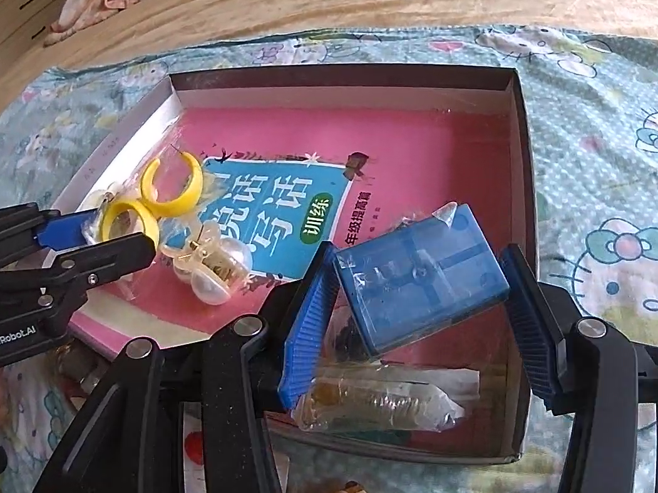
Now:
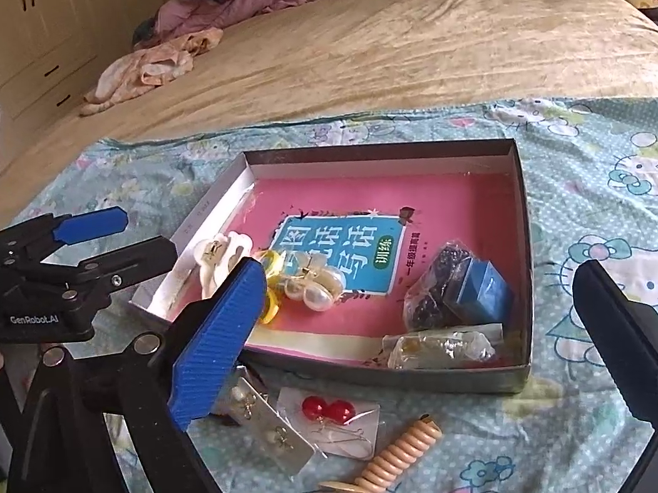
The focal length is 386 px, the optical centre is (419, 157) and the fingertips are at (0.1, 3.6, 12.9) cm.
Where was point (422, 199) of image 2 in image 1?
[381, 142]
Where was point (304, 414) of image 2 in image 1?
[187, 453]
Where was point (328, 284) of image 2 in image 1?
[224, 266]
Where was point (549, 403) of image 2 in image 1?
[538, 479]
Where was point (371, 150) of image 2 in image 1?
[325, 73]
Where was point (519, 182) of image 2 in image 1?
[521, 127]
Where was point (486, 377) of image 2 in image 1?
[446, 463]
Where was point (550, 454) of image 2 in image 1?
out of view
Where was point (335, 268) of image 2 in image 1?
[244, 239]
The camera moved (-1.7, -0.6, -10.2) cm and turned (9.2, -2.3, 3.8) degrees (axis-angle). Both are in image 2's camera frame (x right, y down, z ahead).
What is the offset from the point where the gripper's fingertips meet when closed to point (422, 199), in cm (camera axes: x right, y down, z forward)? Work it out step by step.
Same point in image 1: (381, 142)
Lens distortion: small
Without the rotation = (381, 142) rotated by (-9.2, 2.3, -3.8) degrees = (398, 206)
Parallax in x = 398 - 422 = -24 px
Pixels from centre = 398 - 419 = -21 px
Depth = (focal length * move right - pixels from centre * move ahead) / parallax = (386 * (-1.7) - (-21) * (-10.2)) / (-24) = (-656.2 - 214.2) / (-24) = -870.4 / (-24) = 36.3 cm
Right of the camera = (x - centre x) * depth / focal length = (422 - 419) * 36.3 / 386 = 0.3 cm
Down from the camera = (y - centre y) * depth / focal length = (199 - 157) * 36.3 / 386 = 3.9 cm
Offset = (right, down, depth) - fingertips = (0.3, 3.9, 36.3) - (0.1, 3.6, 12.9) = (0.2, 0.3, 23.4) cm
Would closing now pinch that exact spot? no
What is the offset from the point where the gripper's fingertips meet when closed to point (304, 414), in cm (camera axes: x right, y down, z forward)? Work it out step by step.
Same point in image 1: (187, 453)
Lens distortion: too large to triangulate
Depth by eye ≈ 19.3 cm
Right of the camera ≈ -7.2 cm
Down from the camera ≈ 16.0 cm
Offset = (right, down, depth) - fingertips = (-7.2, 16.0, 19.3) - (0.1, 3.6, 12.9) = (-7.3, 12.4, 6.4) cm
Would closing now pinch that exact spot? no
